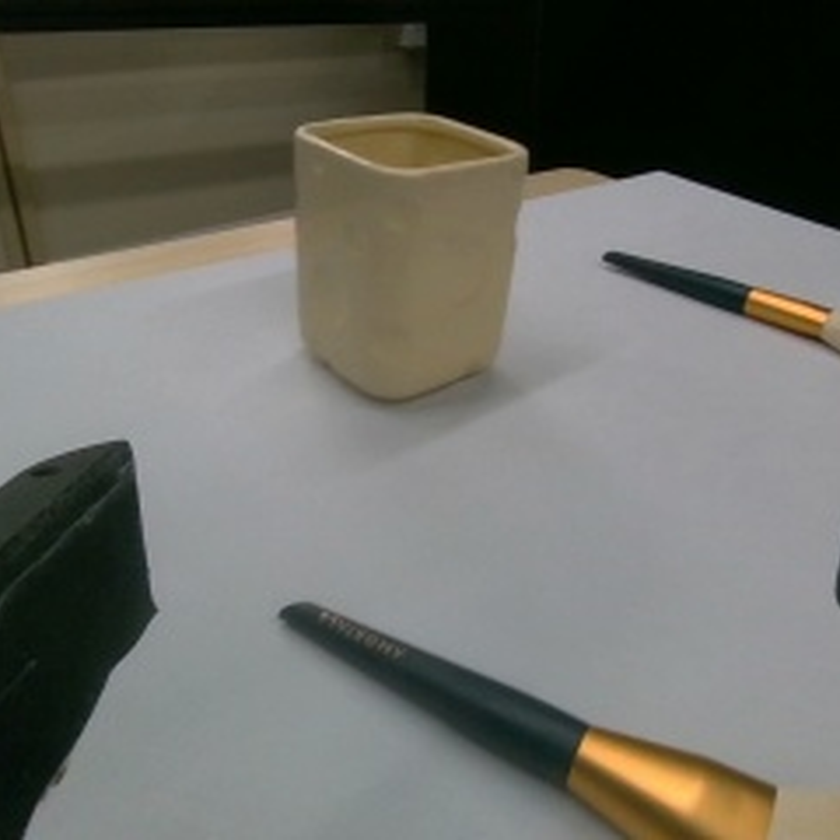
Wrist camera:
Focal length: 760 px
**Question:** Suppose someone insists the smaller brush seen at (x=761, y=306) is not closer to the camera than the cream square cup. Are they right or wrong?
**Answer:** Right.

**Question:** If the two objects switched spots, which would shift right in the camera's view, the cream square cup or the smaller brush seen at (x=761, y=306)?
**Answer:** The cream square cup.

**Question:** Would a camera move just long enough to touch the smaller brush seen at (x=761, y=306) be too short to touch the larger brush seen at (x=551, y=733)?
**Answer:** No.

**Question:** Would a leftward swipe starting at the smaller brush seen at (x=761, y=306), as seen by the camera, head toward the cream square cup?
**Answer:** Yes.

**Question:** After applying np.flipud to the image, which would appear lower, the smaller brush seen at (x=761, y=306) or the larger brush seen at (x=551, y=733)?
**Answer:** The smaller brush.

